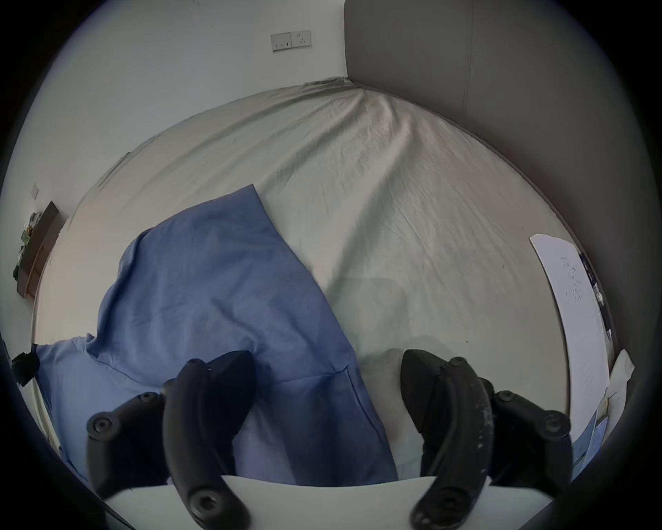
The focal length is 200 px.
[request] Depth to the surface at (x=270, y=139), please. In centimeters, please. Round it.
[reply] 25
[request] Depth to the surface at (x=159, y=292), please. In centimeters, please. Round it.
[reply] 12
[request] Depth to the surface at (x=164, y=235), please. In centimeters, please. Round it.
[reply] 14
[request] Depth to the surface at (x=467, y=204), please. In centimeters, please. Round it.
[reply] 15
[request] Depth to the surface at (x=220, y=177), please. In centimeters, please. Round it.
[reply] 20
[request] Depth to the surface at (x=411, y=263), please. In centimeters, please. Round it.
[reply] 12
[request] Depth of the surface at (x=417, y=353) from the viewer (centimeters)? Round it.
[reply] 9
